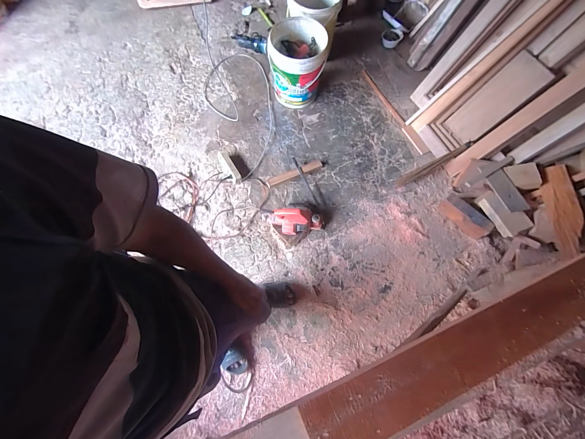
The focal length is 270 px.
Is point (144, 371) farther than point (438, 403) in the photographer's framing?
No

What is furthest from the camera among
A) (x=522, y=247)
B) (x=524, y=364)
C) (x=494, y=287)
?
(x=522, y=247)

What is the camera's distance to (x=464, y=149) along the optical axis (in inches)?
57.11

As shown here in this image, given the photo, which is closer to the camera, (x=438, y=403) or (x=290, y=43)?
(x=438, y=403)

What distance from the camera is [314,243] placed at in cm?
138.4

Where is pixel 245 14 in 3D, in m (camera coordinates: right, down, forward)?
(-0.330, -1.453, 1.900)

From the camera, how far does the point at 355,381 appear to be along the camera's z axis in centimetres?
54.2

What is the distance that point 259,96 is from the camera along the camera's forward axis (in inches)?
66.51

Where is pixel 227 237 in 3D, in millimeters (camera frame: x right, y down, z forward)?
(-339, 92, 1402)

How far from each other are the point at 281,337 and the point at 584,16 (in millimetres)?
1869

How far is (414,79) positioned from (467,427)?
1.82 m

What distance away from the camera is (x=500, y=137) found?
4.339ft

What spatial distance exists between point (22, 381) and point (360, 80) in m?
1.96

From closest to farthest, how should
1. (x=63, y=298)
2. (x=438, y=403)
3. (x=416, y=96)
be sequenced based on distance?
(x=63, y=298)
(x=438, y=403)
(x=416, y=96)

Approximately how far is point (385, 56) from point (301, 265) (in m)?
1.55

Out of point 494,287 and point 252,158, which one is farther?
point 252,158

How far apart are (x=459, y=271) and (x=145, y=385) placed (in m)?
1.43

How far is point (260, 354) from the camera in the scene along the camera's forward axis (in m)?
1.22

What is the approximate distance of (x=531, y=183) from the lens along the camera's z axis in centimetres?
126.6

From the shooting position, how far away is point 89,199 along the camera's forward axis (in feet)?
0.79

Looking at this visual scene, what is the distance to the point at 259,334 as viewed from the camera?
125.3cm

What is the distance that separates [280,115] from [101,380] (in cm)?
161.7

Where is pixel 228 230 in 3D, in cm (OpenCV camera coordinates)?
(-33.6, 5.7, 141.3)
